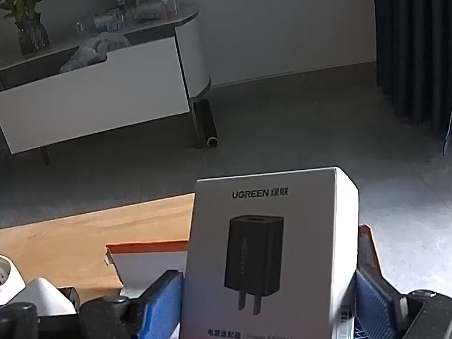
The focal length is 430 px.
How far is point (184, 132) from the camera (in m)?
1.55
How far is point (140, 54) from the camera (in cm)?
113.1
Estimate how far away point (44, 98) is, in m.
1.14
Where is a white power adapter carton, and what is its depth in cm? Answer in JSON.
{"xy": [267, 281], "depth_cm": 11.8}
